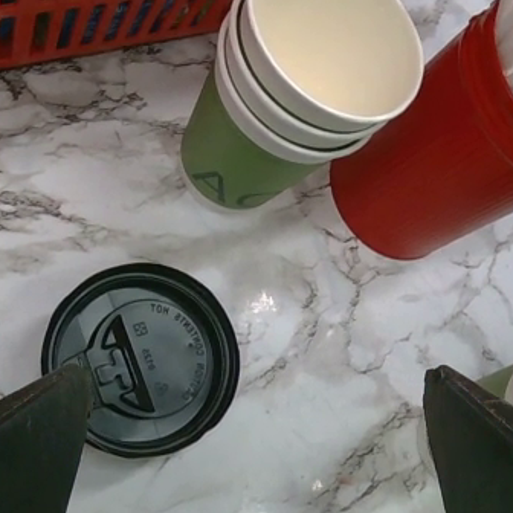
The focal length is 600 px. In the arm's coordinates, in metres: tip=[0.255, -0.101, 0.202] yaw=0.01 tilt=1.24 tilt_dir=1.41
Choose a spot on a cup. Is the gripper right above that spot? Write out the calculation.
Cup: at (329, 37)
Spot straight below the gripper: (122, 437)
Offset right in the picture ~ 0.054 m
Offset up in the picture ~ 0.166 m
Picture right, in the arm's axes = (cos(yaw), sin(yaw)) = (cos(0.01), sin(0.01)) = (1.000, 0.010)
Picture up, in the arm's axes = (-sin(yaw), cos(yaw)) = (-0.010, 1.000)
Move = offset right * picture right + offset up * picture up = 0.054 * (1.000, 0.010) + 0.166 * (-0.010, 1.000) = (0.052, 0.167) m
Target = tip + move = (0.255, -0.101) + (0.052, 0.167) = (0.307, 0.066) m
Length of the move = sqrt(0.052**2 + 0.167**2) = 0.175 m
Lined up (within 0.02 m)? 0.175 >= 0.02, so no
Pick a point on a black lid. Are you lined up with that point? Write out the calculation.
Black lid: at (151, 335)
Spot straight below the gripper: (122, 437)
Offset right in the picture ~ 0.009 m
Offset up in the picture ~ 0.050 m
Picture right, in the arm's axes = (cos(yaw), sin(yaw)) = (cos(0.01), sin(0.01)) = (1.000, 0.010)
Picture up, in the arm's axes = (-sin(yaw), cos(yaw)) = (-0.010, 1.000)
Move = offset right * picture right + offset up * picture up = 0.009 * (1.000, 0.010) + 0.050 * (-0.010, 1.000) = (0.008, 0.050) m
Target = tip + move = (0.255, -0.101) + (0.008, 0.050) = (0.263, -0.051) m
Length of the move = sqrt(0.008**2 + 0.050**2) = 0.051 m
Lined up (within 0.02 m)? 0.051 >= 0.02, so no
